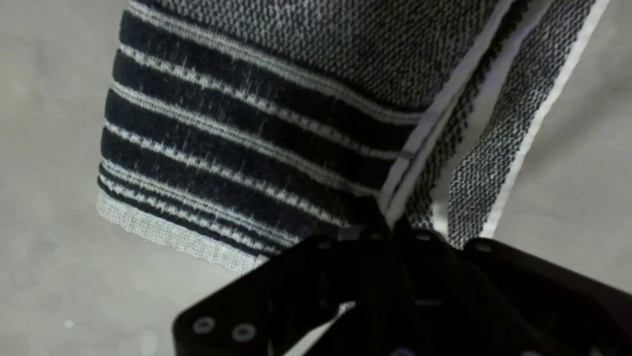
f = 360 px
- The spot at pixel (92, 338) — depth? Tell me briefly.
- Roughly 28.2 centimeters from the viewpoint.
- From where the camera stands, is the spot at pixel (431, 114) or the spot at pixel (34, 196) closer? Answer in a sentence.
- That's the spot at pixel (431, 114).
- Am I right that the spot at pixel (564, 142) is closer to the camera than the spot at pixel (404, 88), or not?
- No.
